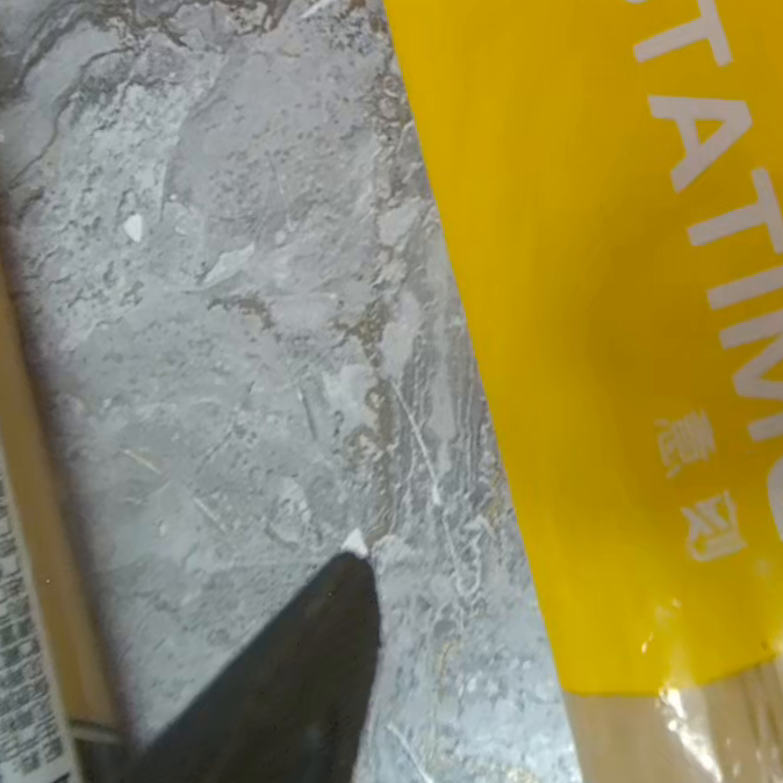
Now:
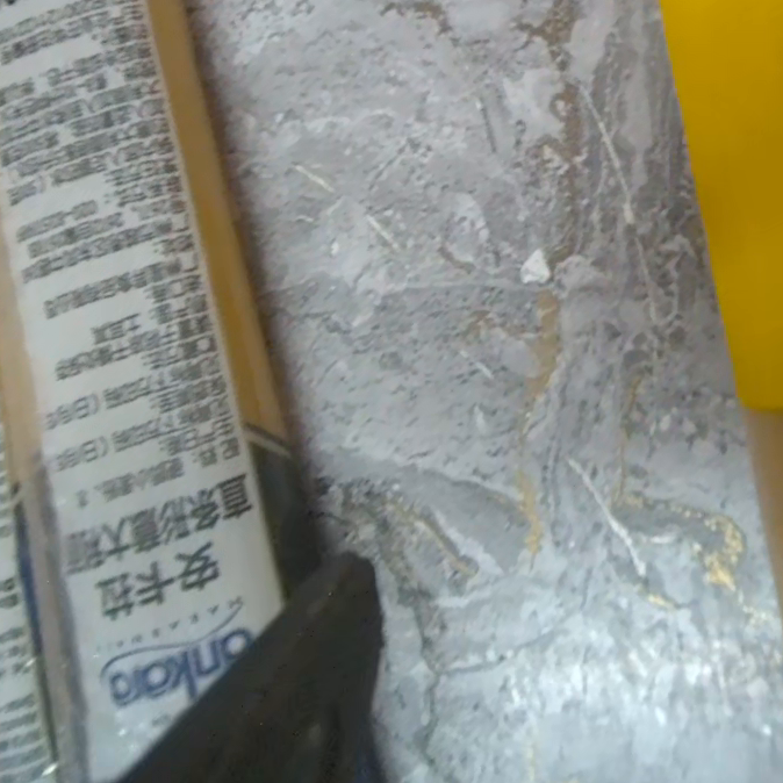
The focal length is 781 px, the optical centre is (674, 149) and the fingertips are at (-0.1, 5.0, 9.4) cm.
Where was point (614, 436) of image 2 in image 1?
[428, 700]
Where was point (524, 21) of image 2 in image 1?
[341, 321]
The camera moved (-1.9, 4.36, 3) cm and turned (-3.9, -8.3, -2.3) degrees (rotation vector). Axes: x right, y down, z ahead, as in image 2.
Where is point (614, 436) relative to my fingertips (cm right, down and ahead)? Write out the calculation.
In image 1: (428, 700)
Lens distortion: small, but non-square pixels can throw off triangulation
Depth by eye ~ 14.1 cm
Right of the camera ~ -1.1 cm
Down from the camera ~ 4.9 cm
From the fingertips = (right, down, depth) - fingertips = (-1.1, 4.9, 14.1) - (-0.1, 5.0, 9.4) = (-1.0, -0.1, 4.7) cm
Would closing now pinch that exact spot? no
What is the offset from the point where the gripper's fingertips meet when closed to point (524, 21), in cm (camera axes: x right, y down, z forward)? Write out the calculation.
In image 1: (341, 321)
Lens distortion: small, but non-square pixels can throw off triangulation
Depth by eye ~ 14.9 cm
Right of the camera = (x - centre x) * depth / focal length = (524 - 674) * 14.9 / 781 = -2.9 cm
Down from the camera = (y - centre y) * depth / focal length = (21 - 149) * 14.9 / 781 = -2.4 cm
From the fingertips = (right, down, depth) - fingertips = (-2.9, -2.4, 14.9) - (-0.1, 5.0, 9.4) = (-2.8, -7.4, 5.5) cm
Would closing now pinch that exact spot? no
